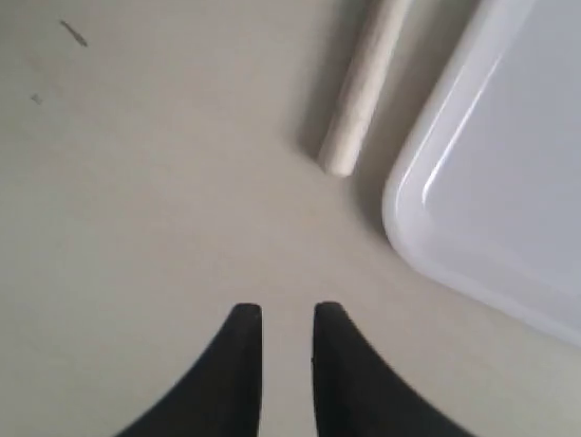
The loose drumstick at pixel 370,69 or point 298,408: which one is farther away from the camera?
Options: the loose drumstick at pixel 370,69 | point 298,408
=> point 298,408
Is the distance from the camera to point 190,414 greater than the distance to point 507,121?
Options: No | Yes
=> No
Give me the direct distance from point 507,121 to the loose drumstick at pixel 370,69.
Options: 224 millimeters | 444 millimeters | 113 millimeters | 57 millimeters
=> 57 millimeters
What depth does the camera see point 109,368 at?
Options: 522 millimeters | 1114 millimeters | 245 millimeters
=> 245 millimeters
